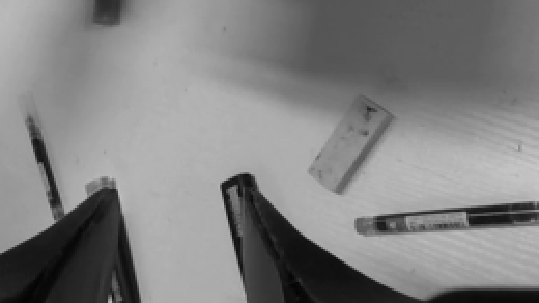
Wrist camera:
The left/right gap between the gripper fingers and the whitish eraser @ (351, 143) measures 89 mm to the right.
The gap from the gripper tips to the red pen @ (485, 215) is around 170 mm.
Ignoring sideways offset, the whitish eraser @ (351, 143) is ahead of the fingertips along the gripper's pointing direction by 97 mm.
